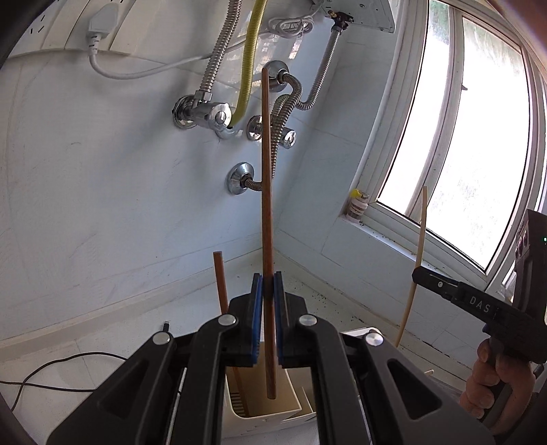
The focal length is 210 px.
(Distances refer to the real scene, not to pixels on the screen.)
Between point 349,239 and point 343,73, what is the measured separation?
446 millimetres

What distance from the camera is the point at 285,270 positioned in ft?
2.02

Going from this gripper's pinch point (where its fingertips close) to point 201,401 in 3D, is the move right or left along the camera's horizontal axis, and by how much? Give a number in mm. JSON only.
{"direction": "left", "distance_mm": 18}

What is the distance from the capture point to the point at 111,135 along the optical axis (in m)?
0.17

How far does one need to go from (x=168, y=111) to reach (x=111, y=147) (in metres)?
0.08

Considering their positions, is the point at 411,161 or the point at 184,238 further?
the point at 411,161

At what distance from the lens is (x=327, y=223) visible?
21.06 inches

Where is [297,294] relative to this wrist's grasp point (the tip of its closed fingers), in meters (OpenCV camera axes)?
(0.071, 0.136, 0.406)

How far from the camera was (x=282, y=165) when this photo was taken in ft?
1.57

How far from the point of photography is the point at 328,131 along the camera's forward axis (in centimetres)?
48.3

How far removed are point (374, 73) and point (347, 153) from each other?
0.24 meters

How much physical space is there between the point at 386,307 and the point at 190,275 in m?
0.50

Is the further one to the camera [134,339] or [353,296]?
[353,296]

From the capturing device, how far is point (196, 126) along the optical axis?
0.838ft

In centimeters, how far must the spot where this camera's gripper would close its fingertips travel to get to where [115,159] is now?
22.4

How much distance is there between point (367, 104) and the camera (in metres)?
0.41

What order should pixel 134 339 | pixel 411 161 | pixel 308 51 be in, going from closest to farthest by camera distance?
pixel 134 339 → pixel 308 51 → pixel 411 161

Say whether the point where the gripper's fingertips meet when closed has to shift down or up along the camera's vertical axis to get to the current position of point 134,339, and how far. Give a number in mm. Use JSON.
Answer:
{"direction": "down", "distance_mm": 151}

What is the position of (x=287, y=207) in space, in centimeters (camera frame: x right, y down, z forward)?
(4.6, -6.2, 59.4)

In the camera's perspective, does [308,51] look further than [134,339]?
Yes

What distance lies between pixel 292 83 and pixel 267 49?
78 mm

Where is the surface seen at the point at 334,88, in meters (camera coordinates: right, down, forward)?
(0.168, -0.371, 0.445)

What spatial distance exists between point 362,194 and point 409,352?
0.47 m

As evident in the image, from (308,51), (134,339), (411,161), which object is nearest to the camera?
(134,339)

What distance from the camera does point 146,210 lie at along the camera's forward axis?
262 millimetres

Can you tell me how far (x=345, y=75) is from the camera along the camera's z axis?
0.42 meters

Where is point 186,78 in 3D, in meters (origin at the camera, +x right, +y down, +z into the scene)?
(-0.106, -0.191, 0.200)
